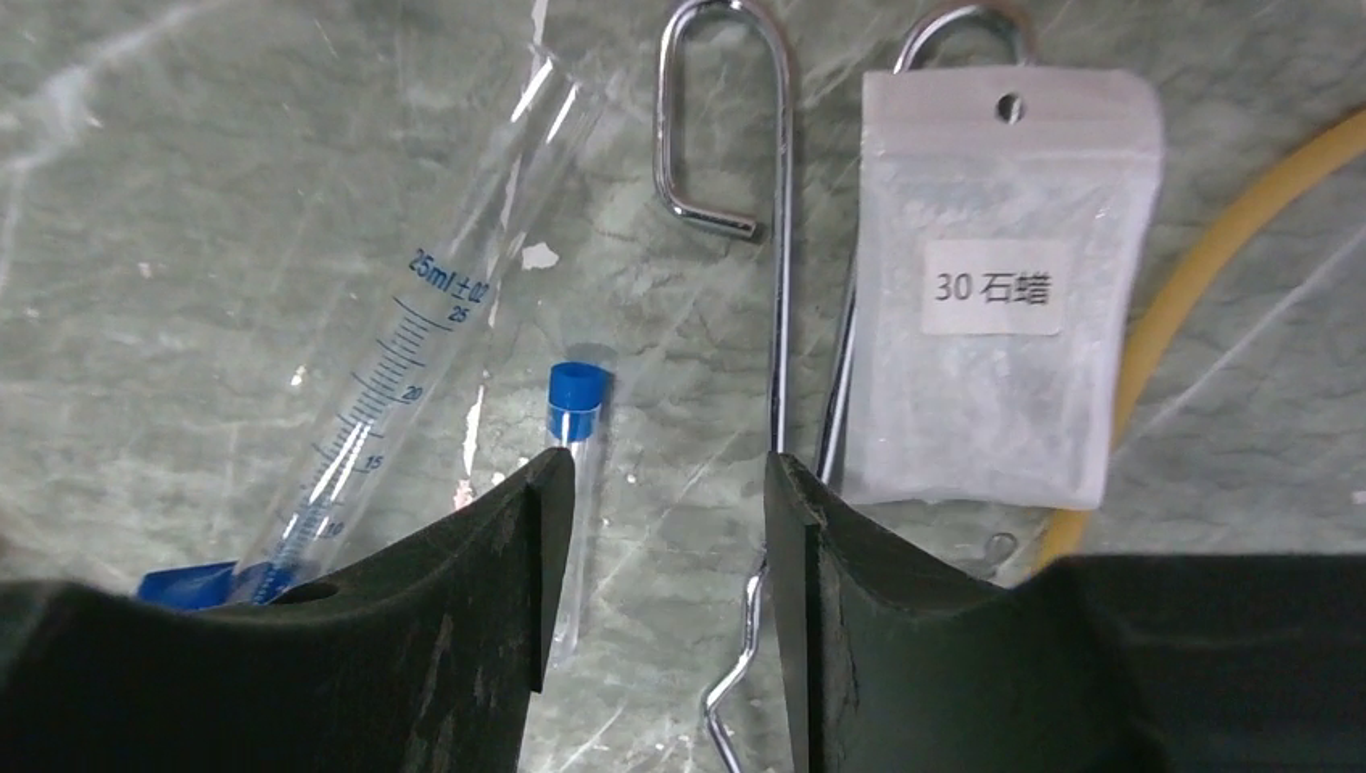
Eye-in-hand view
**Question:** Looking at this picture, how long is the white packet near x=1002, y=202, in cm? Round it. Answer in JSON.
**Answer:** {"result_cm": 9}

**Question:** The white packet near x=1002, y=202: how wide, in cm? Round it. Answer in JSON.
**Answer:** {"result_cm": 6}

**Question:** How far off is the small blue-capped tube near x=575, y=393 from the tan rubber tubing near x=1141, y=366, in cm? Round it. Answer in JSON.
**Answer:** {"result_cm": 13}

**Question:** Compute the depth of the small blue-capped tube near x=575, y=393 in camera coordinates. (in cm) Round it. Answer in JSON.
**Answer:** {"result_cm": 17}

